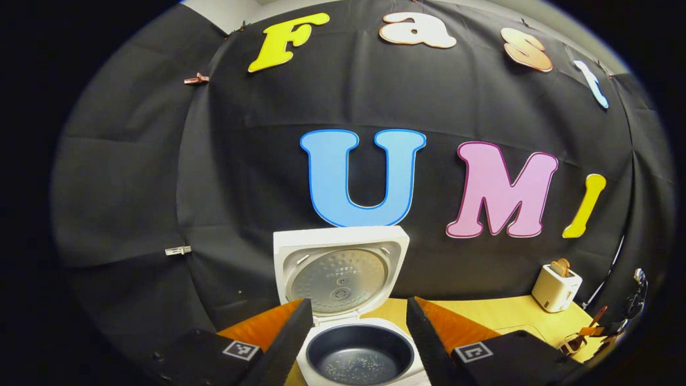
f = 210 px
> Work out how far the table at (513, 312) is from the camera's viewpoint.
(1) 36 in
(2) 25 in
(3) 18 in
3
> Which is nearer to the camera, would you say: the surface at (273, 82) or the surface at (517, 211)?
(1) the surface at (517, 211)
(2) the surface at (273, 82)
1
> What distance separates the table at (513, 312) from the surface at (320, 106)?
(1) 41 in
(2) 10 in
(3) 5 in
(4) 21 in
1
> In terms of distance from the camera, does the surface at (521, 172) exceed the surface at (259, 352)?
(1) Yes
(2) No
1
> Give an estimate of the distance between the surface at (517, 211) and the surface at (259, 352).
(1) 27 in
(2) 58 in
(3) 126 in
1
